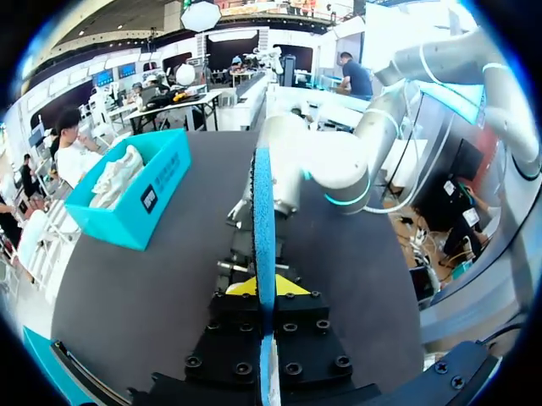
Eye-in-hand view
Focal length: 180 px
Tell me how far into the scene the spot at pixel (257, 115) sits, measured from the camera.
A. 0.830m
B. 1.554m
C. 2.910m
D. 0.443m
C
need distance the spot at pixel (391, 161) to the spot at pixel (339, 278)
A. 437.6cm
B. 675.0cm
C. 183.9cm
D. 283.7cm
C
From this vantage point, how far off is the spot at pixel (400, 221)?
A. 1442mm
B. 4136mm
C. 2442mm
A
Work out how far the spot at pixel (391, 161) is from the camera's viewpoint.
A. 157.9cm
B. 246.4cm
A
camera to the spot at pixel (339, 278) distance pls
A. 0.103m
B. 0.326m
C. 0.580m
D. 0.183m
B
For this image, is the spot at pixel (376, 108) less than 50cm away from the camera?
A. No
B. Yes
B
